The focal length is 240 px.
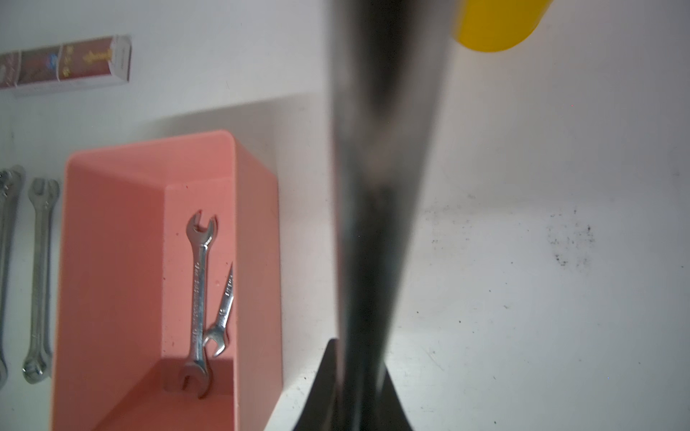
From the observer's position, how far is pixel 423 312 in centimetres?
22.6

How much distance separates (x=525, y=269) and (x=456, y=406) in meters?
0.13

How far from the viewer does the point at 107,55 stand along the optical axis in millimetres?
297

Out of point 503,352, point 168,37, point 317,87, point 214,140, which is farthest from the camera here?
point 168,37

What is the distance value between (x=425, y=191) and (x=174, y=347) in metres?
0.31

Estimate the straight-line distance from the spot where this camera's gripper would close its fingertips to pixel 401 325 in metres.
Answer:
0.15

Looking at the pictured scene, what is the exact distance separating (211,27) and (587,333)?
0.48 metres

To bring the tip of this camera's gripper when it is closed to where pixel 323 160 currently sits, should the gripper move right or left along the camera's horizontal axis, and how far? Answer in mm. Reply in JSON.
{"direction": "left", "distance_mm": 23}

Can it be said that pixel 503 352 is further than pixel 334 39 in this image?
No

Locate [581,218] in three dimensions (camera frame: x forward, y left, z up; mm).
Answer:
(212, -208, -3)

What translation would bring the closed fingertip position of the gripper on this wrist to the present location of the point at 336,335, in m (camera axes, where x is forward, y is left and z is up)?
(0.140, 0.009, -0.059)

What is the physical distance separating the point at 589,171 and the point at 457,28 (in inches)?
6.90

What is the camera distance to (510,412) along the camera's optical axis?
208 millimetres

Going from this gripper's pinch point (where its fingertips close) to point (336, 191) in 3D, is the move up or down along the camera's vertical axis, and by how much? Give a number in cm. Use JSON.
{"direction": "up", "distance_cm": 7.2}

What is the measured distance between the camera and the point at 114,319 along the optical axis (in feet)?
0.74

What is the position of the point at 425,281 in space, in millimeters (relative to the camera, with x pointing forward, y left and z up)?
(228, -75, -59)

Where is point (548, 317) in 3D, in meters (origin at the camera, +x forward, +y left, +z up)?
(0.210, -0.177, -0.083)

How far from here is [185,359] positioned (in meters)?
0.26

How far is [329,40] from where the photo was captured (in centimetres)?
26.4

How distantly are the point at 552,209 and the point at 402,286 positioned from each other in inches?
5.82

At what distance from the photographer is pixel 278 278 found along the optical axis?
0.798 ft

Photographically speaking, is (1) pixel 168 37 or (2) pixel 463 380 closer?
(2) pixel 463 380

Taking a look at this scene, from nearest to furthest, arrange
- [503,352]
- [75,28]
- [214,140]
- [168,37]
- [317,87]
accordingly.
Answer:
[214,140] → [503,352] → [317,87] → [168,37] → [75,28]

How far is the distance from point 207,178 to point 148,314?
146 mm

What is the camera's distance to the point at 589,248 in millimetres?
209

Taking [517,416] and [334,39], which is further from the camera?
[334,39]

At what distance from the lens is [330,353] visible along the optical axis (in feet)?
0.28
